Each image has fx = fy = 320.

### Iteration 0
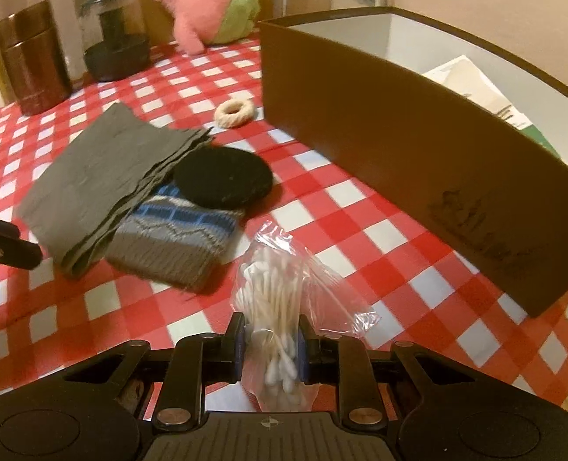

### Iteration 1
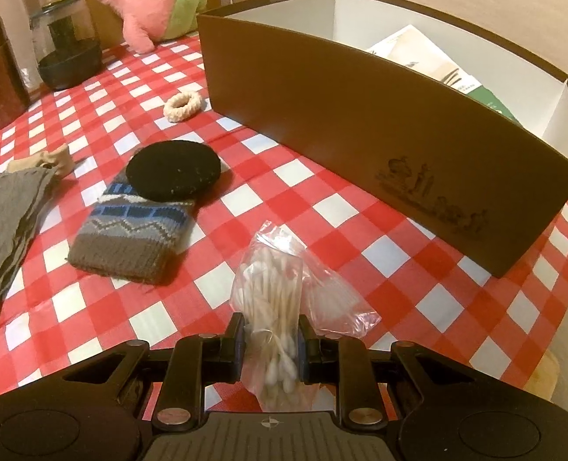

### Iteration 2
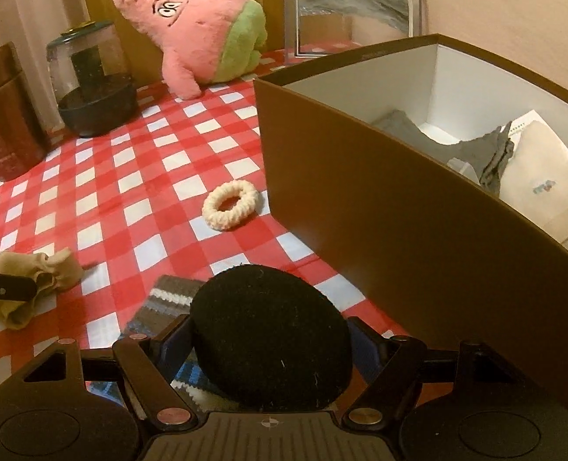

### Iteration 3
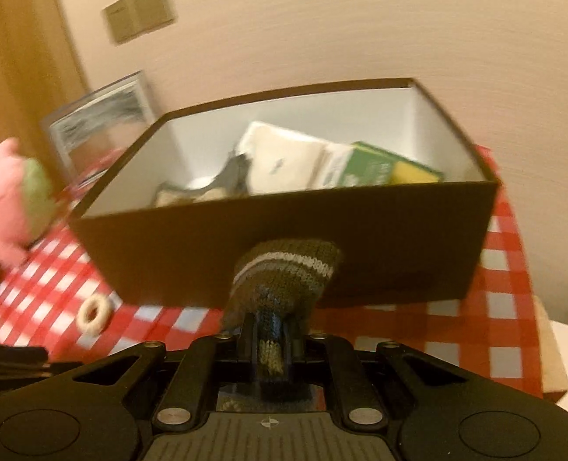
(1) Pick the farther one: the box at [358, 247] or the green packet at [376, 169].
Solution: the green packet
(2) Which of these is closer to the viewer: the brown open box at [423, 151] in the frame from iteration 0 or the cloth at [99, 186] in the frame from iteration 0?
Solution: the brown open box
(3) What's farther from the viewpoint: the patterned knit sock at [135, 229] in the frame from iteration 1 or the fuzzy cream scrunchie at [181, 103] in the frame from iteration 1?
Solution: the fuzzy cream scrunchie
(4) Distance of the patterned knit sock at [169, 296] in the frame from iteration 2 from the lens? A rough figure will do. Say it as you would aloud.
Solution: twenty-one centimetres
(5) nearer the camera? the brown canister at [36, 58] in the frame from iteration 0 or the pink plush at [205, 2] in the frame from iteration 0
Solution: the brown canister
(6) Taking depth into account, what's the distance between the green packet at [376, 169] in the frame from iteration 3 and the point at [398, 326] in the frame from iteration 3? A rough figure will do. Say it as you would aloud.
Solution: fourteen centimetres
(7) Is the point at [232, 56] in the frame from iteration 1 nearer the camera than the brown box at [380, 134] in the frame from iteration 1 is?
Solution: no
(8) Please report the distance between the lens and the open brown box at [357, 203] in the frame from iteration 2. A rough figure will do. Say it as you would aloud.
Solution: seventeen centimetres
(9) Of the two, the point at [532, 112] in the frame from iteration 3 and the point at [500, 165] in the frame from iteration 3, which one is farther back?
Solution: the point at [500, 165] in the frame from iteration 3
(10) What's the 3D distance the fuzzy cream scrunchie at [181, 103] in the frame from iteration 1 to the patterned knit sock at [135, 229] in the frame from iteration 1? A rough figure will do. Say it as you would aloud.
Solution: twenty centimetres
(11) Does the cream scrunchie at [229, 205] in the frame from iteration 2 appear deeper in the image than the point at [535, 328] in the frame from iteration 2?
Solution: yes
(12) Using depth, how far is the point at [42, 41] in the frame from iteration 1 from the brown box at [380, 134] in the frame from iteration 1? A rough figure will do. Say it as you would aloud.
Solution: fifty-five centimetres
